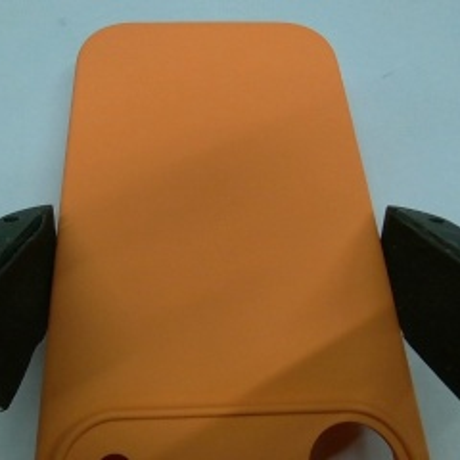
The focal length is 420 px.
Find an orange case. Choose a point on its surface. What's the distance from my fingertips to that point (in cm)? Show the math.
Where the fingertips would meet: pixel (228, 237), depth ≈ 11.2 cm
Orange case: pixel (227, 345), depth ≈ 8.0 cm
Forward = object depth - fingertip depth = 8.0 - 11.2 = -3.2 cm
Right of the fingertips ≈ -0.3 cm
Down from the fingertips ≈ 2.0 cm
Straight-line distance = sqrt(forward^2 + right^2 + down^2) = sqrt((-3.2)^2 + (-0.3)^2 + 2.0^2) = 3.8 cm
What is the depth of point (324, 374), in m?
0.08
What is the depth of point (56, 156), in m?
0.12
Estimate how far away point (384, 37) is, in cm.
14.6
